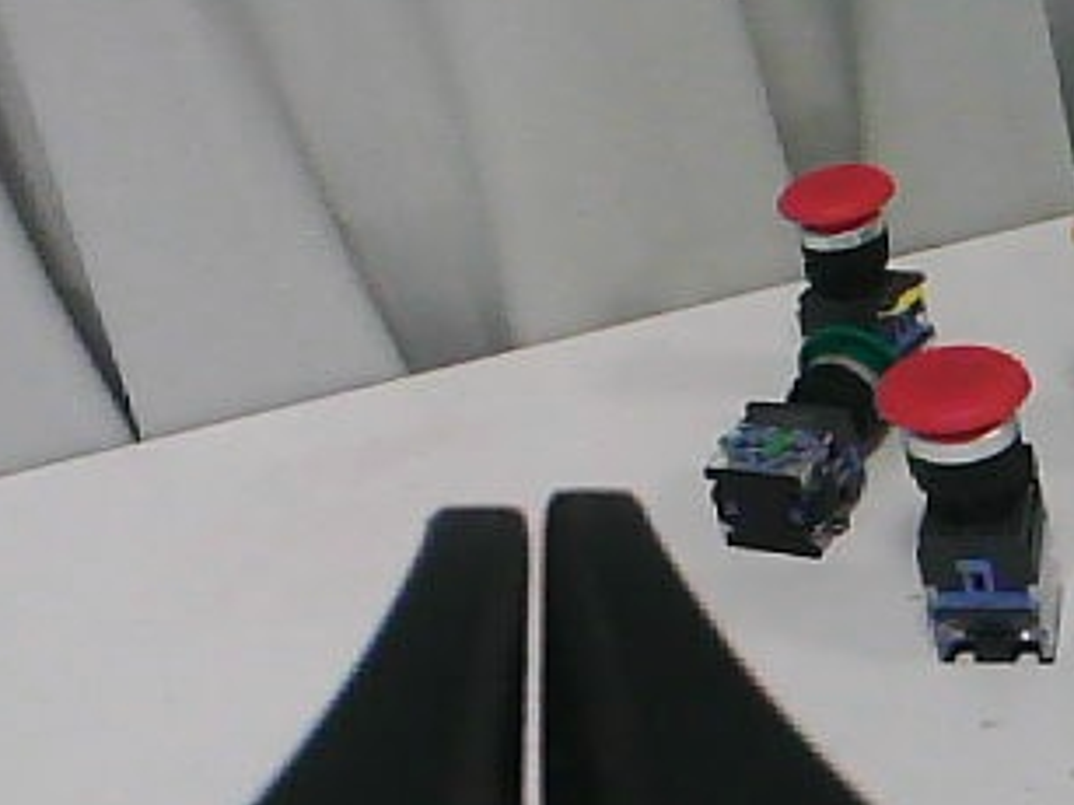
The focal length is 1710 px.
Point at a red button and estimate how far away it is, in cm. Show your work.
Pixel: (953, 393)
Opposite edges: (879, 392), (1030, 392)
Apparent size = 1030 - 879 = 151 px
Physical size ≈ 3.7 cm
Distance = focal length · physical size / apparent size = 1710 · 3.7 / 151 = 41.9 cm
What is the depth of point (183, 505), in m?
0.648
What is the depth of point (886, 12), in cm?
63.5
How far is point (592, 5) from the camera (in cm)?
63.6
